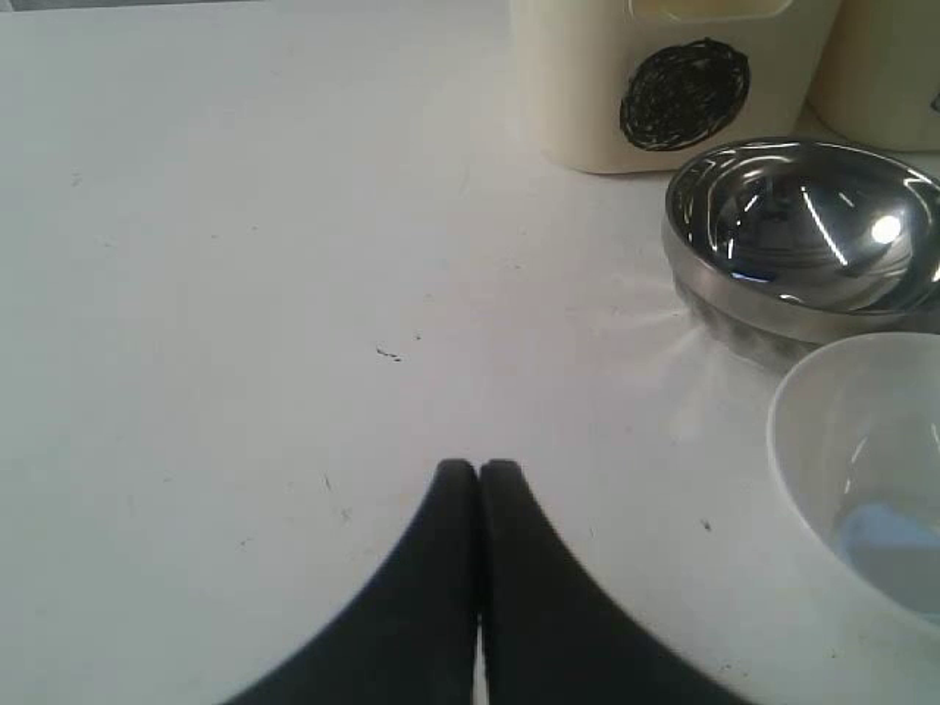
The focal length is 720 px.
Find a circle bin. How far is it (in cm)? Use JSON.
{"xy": [661, 88], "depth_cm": 34.9}
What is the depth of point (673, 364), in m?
0.294
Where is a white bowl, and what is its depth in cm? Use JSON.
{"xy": [867, 470], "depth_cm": 24.1}
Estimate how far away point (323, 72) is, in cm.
52.4
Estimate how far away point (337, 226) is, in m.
0.373
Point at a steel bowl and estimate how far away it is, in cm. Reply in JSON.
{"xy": [801, 243], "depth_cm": 31.2}
